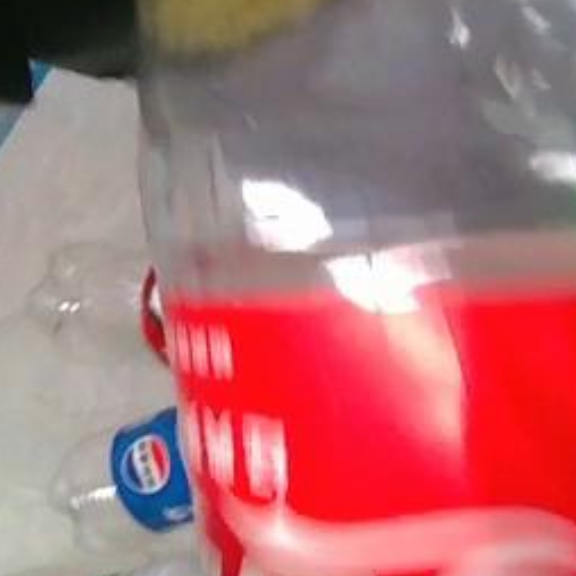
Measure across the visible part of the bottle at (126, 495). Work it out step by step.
Physical size ≈ 5.4 cm
Endpoints: (105, 432), (140, 537)
Apparent size = sqrt((140 - 105)^2 + (537 - 432)^2) = 111 px
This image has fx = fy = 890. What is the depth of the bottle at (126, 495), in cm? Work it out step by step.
Depth = focal length * physical size / apparent size = 890 * 5.4 / 111 = 43.3 cm
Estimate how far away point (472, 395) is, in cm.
6.6
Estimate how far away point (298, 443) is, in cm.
7.2
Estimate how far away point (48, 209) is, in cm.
65.4
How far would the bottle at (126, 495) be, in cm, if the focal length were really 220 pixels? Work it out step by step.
Depth = focal length * physical size / apparent size = 220 * 5.4 / 111 = 10.7 cm
